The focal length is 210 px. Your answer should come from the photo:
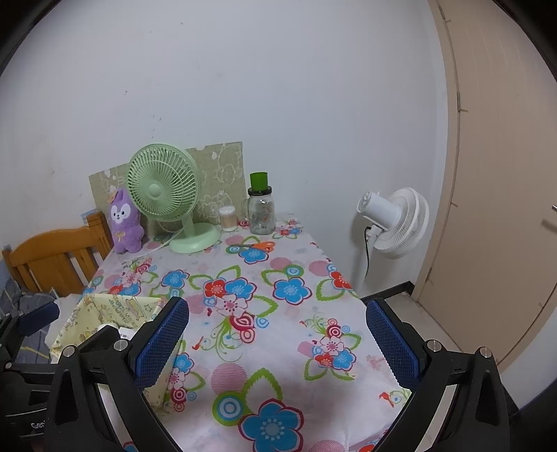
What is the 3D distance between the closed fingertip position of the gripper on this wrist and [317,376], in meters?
0.226

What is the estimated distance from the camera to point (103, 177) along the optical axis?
56.3 cm

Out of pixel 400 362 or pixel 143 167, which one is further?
pixel 143 167

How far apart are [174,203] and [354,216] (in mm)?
724

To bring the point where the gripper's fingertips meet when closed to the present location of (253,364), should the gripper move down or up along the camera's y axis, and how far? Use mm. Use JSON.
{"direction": "down", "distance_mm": 161}

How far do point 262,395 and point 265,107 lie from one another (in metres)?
0.753

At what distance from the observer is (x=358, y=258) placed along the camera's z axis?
101.6cm

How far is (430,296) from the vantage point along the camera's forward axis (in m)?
1.093

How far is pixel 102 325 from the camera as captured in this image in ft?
0.891

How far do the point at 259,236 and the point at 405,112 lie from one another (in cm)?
84.5

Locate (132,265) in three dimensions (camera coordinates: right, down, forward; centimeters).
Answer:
(-43.7, 8.3, 54.1)

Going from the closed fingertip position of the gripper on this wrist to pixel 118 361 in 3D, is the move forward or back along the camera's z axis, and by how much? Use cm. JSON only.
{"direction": "back", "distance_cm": 7.6}

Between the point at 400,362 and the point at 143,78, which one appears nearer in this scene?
the point at 400,362

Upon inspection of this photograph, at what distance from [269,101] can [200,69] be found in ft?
0.863

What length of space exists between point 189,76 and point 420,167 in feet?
3.524

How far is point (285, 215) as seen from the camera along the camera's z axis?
78.8 centimetres

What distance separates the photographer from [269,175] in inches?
28.78

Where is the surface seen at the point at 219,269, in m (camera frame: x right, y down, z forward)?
(-0.142, 0.079, 0.516)

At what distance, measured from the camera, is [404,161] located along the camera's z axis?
821 mm

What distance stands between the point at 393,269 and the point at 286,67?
119.0 centimetres

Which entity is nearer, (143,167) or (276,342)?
(276,342)

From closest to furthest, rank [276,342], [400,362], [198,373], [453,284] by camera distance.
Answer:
[400,362] → [198,373] → [276,342] → [453,284]

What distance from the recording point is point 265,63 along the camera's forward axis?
53.3cm

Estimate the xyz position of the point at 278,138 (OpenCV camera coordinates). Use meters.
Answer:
(0.006, -0.339, 0.675)

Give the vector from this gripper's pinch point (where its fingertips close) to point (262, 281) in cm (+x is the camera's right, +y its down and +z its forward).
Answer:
(-3.2, 6.0, 34.5)

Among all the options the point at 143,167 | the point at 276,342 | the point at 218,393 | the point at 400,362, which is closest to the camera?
the point at 400,362

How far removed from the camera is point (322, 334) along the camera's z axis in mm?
337
